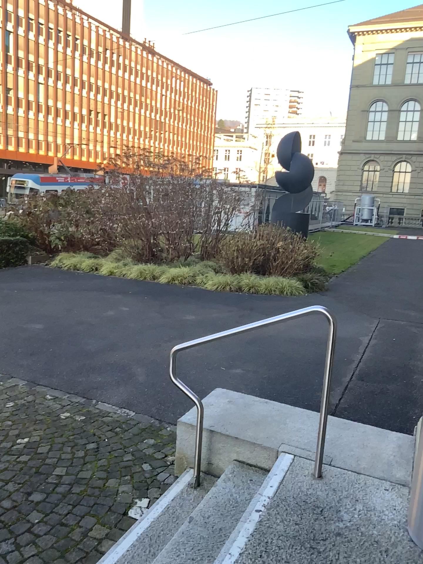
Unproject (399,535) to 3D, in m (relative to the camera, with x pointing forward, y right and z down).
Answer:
(2.23, 0.90, 1.24)

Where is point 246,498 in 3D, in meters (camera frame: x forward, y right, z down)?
(2.63, 0.20, 1.24)

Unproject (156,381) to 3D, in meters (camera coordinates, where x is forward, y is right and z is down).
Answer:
(4.89, -0.57, 1.10)

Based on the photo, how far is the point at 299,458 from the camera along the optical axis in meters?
2.86

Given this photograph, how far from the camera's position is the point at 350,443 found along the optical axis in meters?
3.08

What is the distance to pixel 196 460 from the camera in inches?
122

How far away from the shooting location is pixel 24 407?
4.17 meters

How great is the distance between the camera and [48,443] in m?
3.61

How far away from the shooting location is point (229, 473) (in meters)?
2.92

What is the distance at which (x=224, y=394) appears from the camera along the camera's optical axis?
12.1 ft

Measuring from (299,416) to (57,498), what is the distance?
67.7 inches

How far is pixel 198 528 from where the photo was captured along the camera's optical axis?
7.91 ft

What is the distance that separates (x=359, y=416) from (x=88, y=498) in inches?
104

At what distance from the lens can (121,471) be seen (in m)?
3.29
